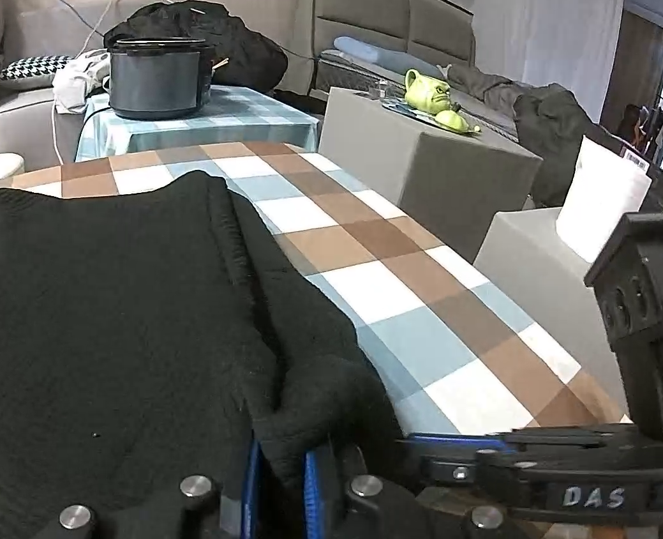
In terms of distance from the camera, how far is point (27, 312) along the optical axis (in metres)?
0.20

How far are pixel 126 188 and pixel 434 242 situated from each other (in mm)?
372

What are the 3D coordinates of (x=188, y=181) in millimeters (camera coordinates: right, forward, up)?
(-136, 362, 89)

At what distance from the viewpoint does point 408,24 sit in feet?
9.33

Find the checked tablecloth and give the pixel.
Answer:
(388, 290)

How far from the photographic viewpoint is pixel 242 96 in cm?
138.3

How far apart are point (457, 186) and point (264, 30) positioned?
2148 millimetres

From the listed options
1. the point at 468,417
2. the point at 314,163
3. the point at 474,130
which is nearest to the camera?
the point at 468,417

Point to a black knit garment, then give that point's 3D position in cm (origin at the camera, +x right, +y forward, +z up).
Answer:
(89, 316), at (-15.3, 21.6, -2.7)

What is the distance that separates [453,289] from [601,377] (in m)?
0.21

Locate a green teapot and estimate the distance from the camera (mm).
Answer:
[430, 92], 923 mm

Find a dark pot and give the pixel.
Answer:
[156,76]

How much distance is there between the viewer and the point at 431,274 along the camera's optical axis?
399 mm

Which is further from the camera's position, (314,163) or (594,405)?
(314,163)

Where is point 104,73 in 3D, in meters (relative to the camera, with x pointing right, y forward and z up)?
(-0.831, 1.201, 0.785)

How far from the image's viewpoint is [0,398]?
14.6 cm

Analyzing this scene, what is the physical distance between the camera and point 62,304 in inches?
8.50

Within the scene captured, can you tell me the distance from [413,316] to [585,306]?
0.23m

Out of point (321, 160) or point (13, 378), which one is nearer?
point (13, 378)

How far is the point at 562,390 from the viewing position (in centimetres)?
29.9

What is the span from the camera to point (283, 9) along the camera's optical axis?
7.509 ft
